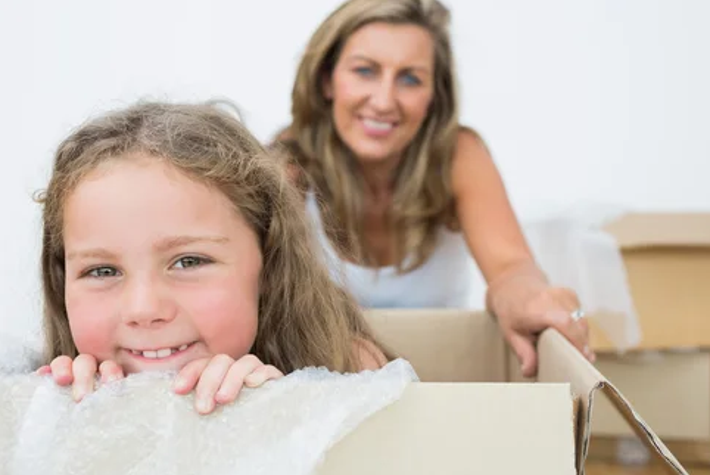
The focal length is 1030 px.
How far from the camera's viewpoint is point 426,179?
5.12 ft

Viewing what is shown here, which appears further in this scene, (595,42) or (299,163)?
(595,42)

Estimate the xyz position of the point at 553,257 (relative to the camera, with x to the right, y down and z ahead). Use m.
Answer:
(0.38, 0.04, 1.96)

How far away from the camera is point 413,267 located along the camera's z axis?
165cm

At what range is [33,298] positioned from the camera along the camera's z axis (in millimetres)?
1022

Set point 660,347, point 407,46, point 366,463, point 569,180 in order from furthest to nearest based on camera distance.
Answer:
1. point 569,180
2. point 660,347
3. point 407,46
4. point 366,463

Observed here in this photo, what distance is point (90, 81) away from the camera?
2601mm

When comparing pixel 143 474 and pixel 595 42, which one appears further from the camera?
pixel 595 42

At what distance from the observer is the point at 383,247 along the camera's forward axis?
1.66 metres

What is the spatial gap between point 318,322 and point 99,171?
248mm

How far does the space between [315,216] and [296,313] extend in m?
0.40

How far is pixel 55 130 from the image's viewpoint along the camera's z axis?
261 cm

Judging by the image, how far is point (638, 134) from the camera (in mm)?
2563

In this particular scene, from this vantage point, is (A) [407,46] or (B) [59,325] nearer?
(B) [59,325]

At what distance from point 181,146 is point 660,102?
192cm

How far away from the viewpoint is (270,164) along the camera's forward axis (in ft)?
3.14

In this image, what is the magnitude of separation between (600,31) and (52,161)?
188 cm

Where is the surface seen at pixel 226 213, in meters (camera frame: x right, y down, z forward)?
(-0.11, -0.02, 0.89)

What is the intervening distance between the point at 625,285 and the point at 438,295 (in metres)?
0.34

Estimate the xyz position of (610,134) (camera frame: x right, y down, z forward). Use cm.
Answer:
(64, -25, 257)

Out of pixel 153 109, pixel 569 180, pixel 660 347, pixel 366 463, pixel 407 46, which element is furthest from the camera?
pixel 569 180

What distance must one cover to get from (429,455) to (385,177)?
103 cm

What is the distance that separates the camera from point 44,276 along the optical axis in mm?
965
